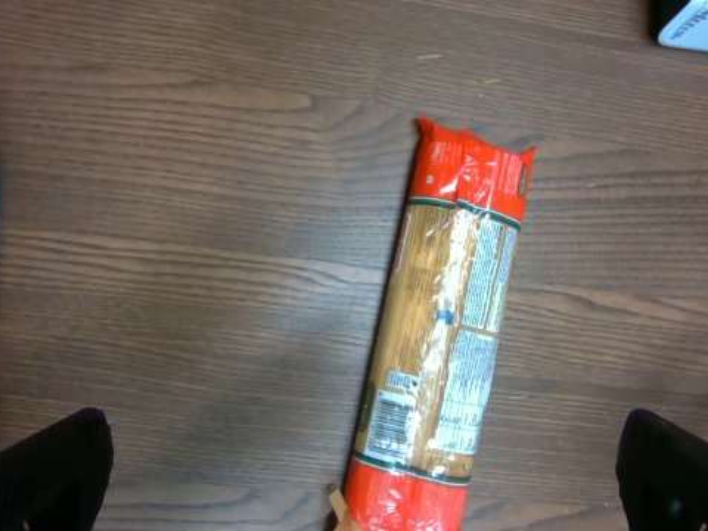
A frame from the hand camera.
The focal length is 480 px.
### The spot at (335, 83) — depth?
0.363 m

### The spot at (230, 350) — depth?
0.338 m

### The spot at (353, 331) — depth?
0.348 m

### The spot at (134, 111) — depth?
0.345 m

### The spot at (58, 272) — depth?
0.330 m

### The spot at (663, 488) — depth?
0.073 m

